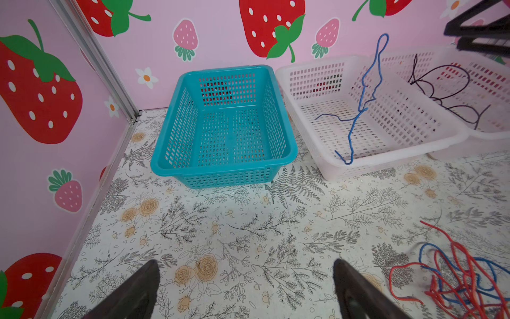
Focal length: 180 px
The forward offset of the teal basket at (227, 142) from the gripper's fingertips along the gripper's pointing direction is 40 cm.
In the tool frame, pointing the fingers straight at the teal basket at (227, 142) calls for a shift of 5 cm to the left and 7 cm down.
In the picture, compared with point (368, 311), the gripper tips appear higher.
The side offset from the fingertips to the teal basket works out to 5 cm to the left.
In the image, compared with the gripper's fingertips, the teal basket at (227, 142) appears higher.
